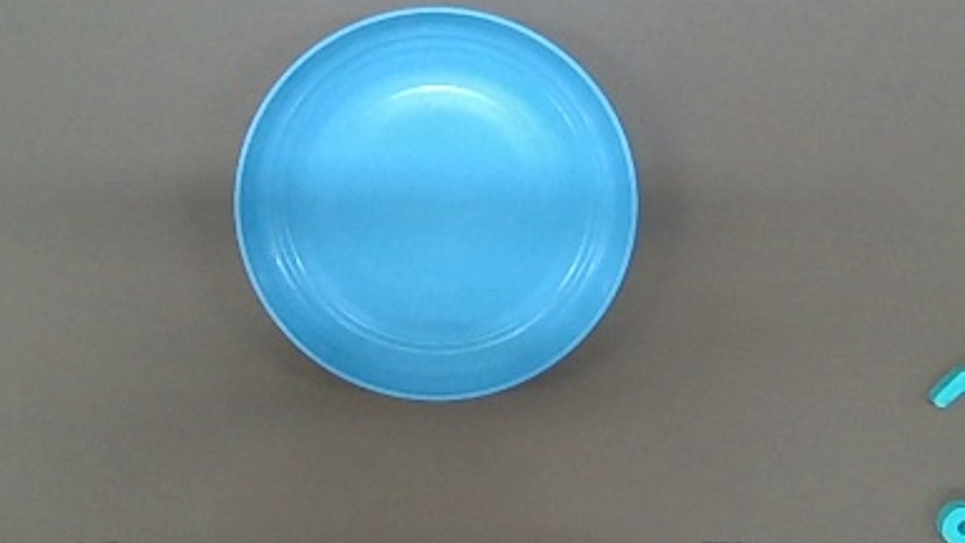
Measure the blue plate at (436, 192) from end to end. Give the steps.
Real span ≈ 19.7 cm
Edge pixels: (234, 203), (637, 203)
Span in the image = 637 - 234 = 403 px
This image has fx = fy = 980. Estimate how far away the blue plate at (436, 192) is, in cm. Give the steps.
Depth = focal length × real span / span in the image = 980 × 19.7 / 403 = 47.9 cm
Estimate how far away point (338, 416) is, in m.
0.52
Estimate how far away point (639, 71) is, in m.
0.49
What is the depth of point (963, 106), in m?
0.50
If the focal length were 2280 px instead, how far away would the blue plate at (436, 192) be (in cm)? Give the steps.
Depth = focal length × real span / span in the image = 2280 × 19.7 / 403 = 111.5 cm
